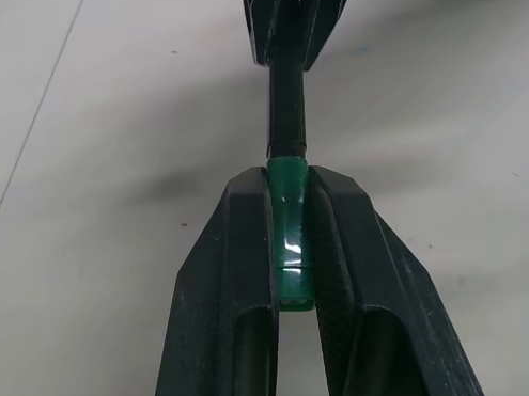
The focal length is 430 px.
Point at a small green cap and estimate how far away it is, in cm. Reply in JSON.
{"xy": [289, 235], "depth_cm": 8.7}
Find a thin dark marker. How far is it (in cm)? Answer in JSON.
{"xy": [286, 109], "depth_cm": 10.4}
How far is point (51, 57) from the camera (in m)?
0.321
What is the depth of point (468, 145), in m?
0.173
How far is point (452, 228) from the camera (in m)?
0.155
